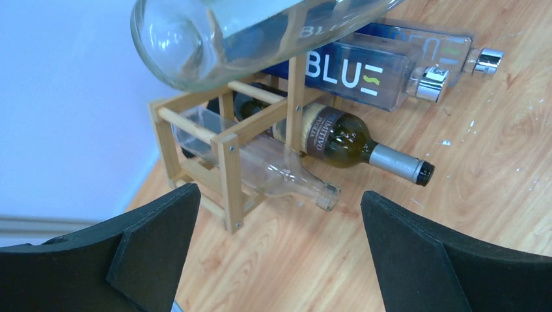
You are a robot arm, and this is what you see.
(1) After turning this image a quarter turn clockwise, is the silver cap at [433, 81] above or below the green wine bottle at [338, 142]?
Solution: below
(2) If I'm facing the camera, should I look to my left or right of the silver cap at [433, 81] to find the green wine bottle at [338, 142]?
Solution: right
